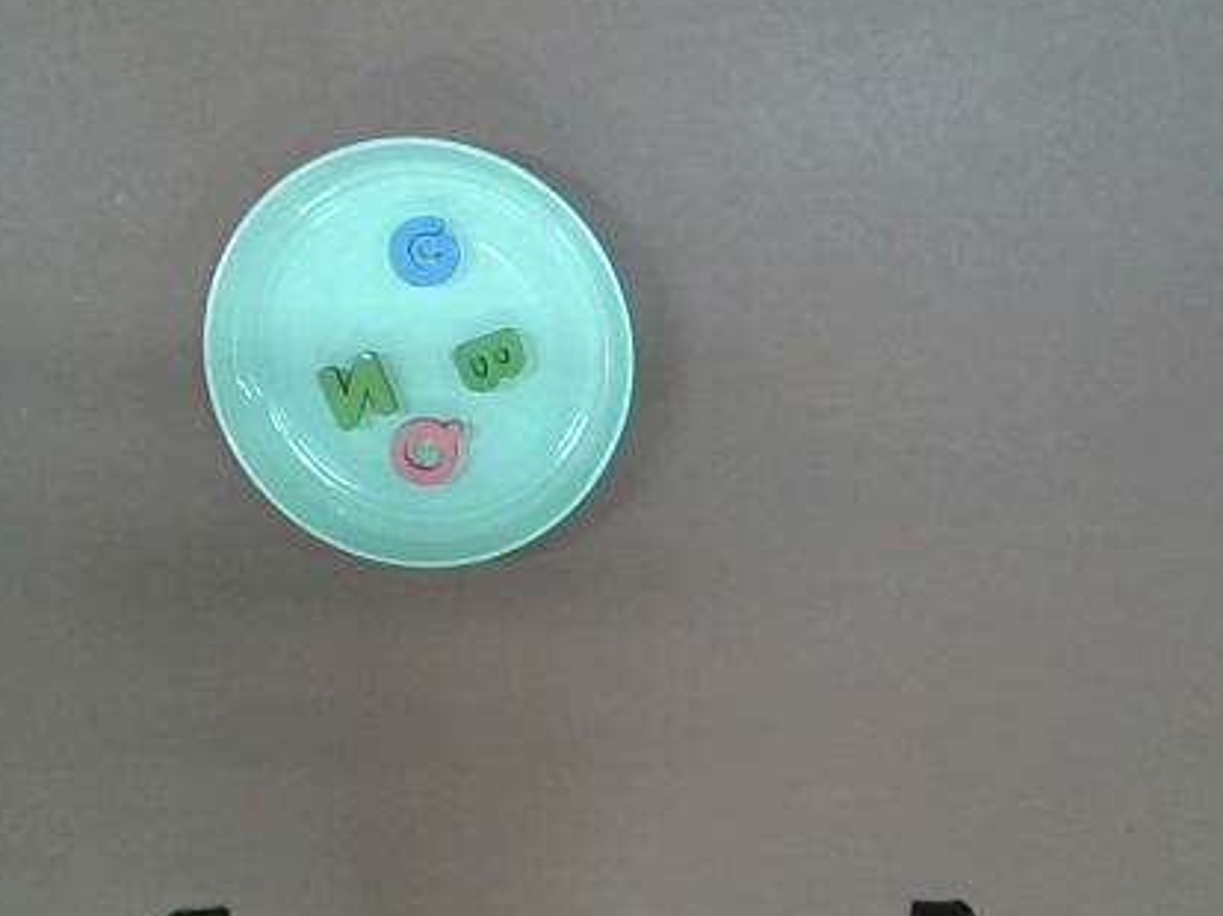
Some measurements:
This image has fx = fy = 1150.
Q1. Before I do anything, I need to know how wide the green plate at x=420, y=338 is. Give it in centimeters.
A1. Around 19.7 centimeters

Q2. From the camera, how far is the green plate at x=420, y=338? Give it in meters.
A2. Around 0.546 meters

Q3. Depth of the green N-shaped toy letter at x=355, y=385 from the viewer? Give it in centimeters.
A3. Around 54.6 centimeters

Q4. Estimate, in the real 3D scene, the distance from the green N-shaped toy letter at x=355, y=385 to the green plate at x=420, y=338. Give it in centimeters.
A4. Around 3.8 centimeters

